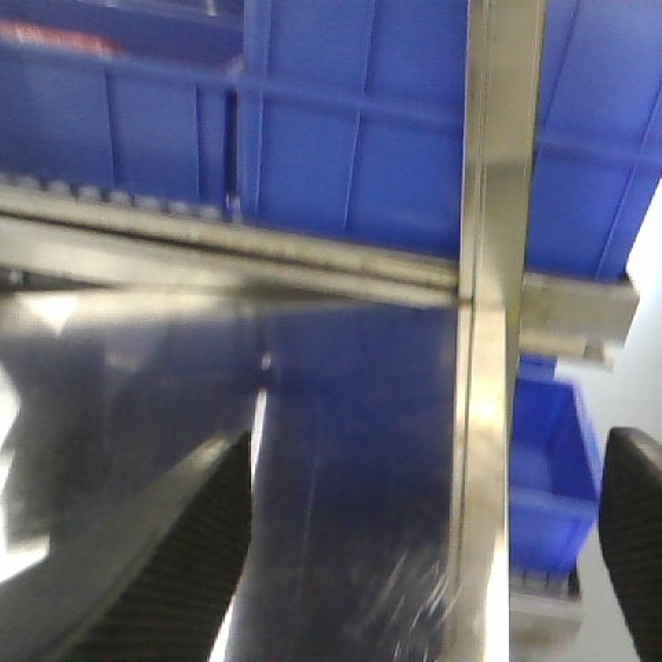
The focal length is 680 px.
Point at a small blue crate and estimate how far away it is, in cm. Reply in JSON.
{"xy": [555, 448], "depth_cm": 132.7}
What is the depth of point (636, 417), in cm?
191.1
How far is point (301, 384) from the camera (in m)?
0.585
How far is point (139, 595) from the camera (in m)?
0.073
